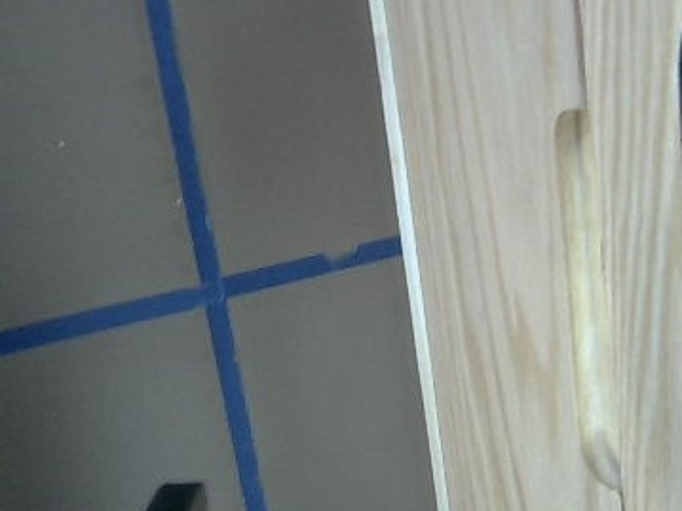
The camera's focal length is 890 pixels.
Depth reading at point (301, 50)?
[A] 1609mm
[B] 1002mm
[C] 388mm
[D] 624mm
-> C
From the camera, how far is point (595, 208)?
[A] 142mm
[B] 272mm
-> B
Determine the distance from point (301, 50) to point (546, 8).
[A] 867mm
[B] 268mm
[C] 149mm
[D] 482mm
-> C
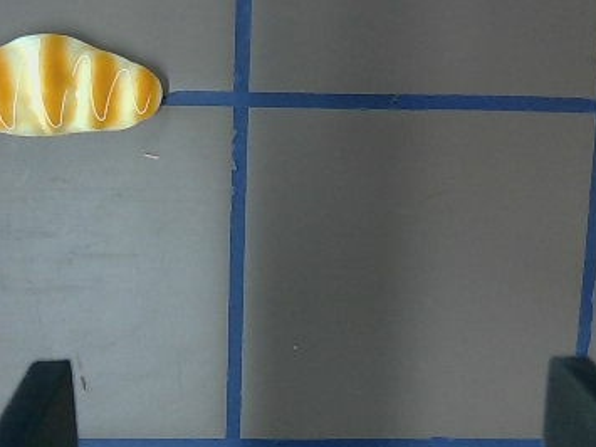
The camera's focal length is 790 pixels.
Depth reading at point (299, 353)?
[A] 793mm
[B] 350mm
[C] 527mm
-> C
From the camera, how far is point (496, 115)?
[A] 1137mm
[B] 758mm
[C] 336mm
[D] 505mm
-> D
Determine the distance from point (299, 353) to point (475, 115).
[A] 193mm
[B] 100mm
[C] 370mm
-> A
